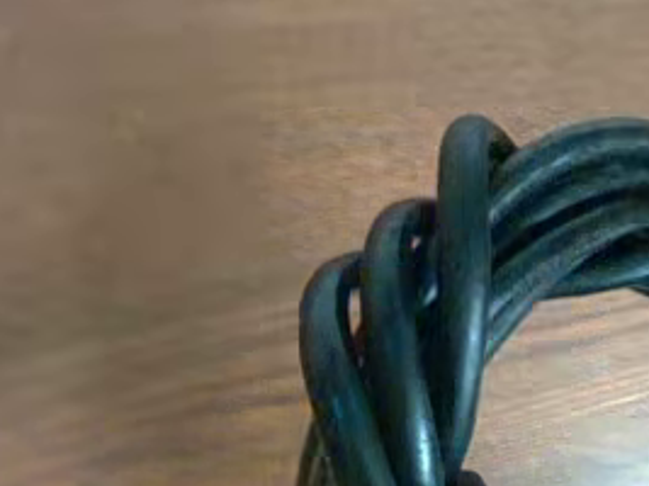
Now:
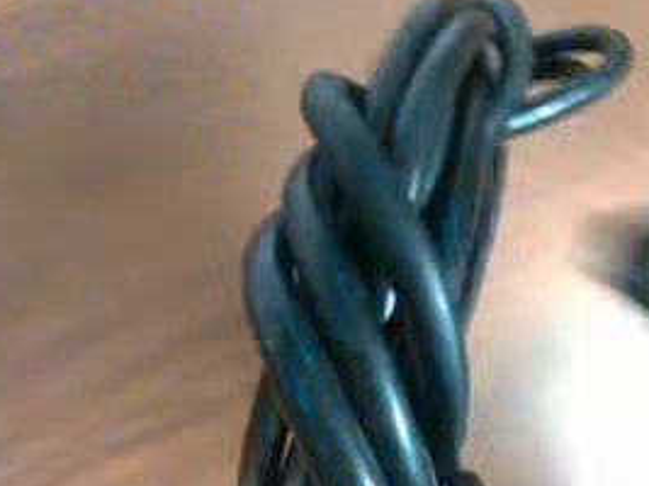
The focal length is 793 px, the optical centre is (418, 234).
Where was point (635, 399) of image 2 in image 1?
out of view
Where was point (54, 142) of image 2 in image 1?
[292, 97]
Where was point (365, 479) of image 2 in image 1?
moved
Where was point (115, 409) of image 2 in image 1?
[275, 364]
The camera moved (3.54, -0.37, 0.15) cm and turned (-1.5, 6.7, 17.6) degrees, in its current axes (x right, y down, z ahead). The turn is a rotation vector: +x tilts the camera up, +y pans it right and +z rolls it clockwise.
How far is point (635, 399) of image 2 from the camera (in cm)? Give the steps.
Match in image 1: out of view, so can't triangulate
Estimated depth ~ 32.2 cm
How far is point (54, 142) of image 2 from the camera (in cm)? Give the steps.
Match in image 1: (292, 97)
Lens distortion: small
Corrected for the turn = (292, 97) rotated by (1.5, -6.7, -17.6) degrees = (155, 132)
Shift in x = 155 - 54 = 101 px
Pixels from centre = 155 - 418 = -263 px
Depth = (focal length * move right - pixels from centre * move ahead) / shift = (793 * 3.54 - (-263) * 0.15) / 101 = (2807.22 - (-39.45)) / 101 = 2846.67 / 101 = 28.2 cm
